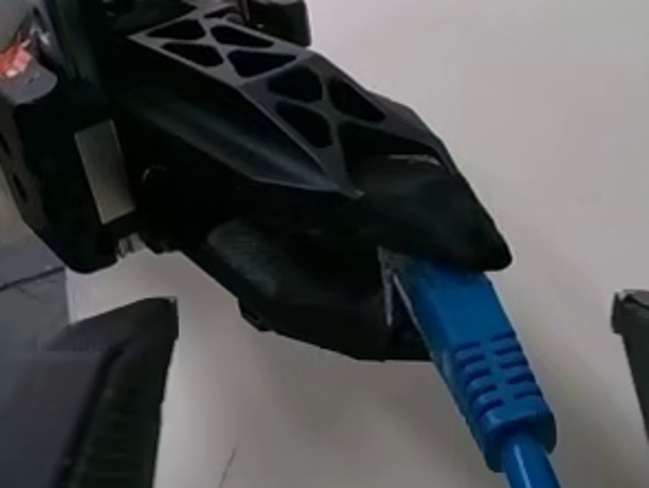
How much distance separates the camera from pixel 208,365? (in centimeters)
26 centimeters.
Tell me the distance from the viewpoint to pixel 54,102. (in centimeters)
15 centimeters.
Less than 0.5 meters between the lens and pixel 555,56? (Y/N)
Y.
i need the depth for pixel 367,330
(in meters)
0.14 meters.
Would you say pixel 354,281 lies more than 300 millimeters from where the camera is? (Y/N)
N.
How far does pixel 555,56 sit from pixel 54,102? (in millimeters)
196 millimeters.
